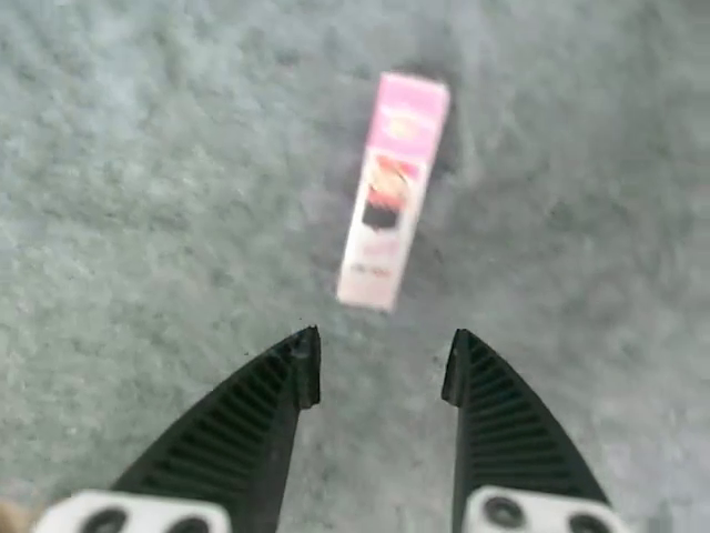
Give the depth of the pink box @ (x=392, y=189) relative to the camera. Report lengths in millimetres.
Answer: 129
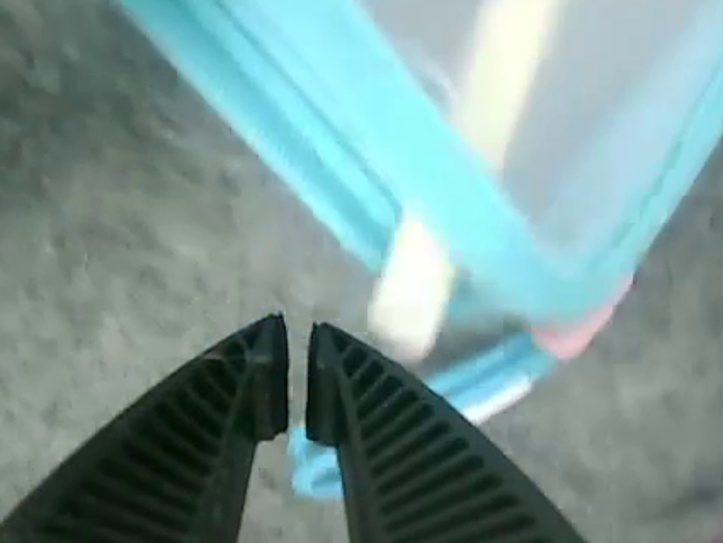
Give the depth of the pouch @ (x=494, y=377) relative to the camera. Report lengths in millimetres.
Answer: 224
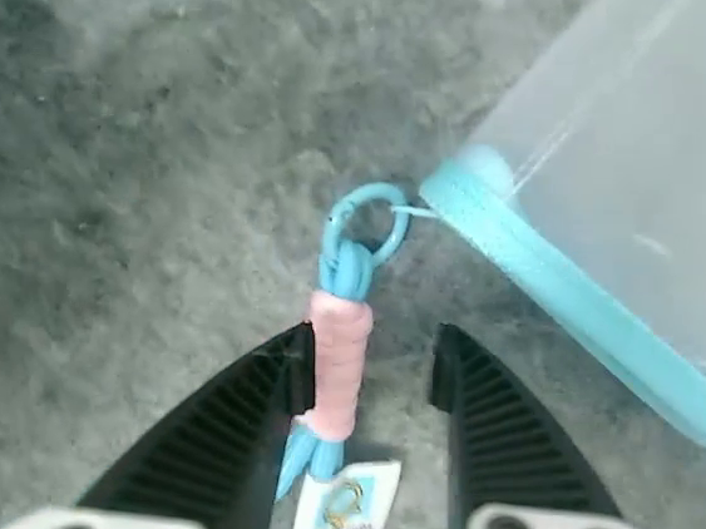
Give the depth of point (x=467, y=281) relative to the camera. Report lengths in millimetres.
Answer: 145
